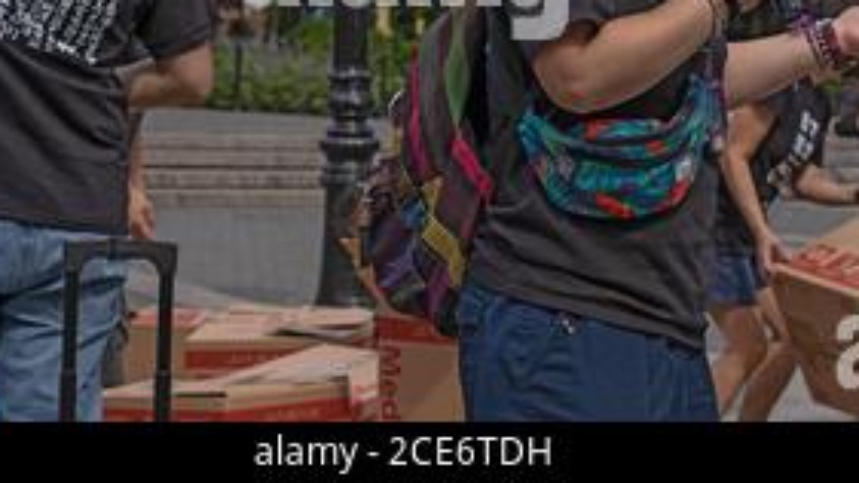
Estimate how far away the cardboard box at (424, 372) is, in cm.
728.5
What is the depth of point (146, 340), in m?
8.492
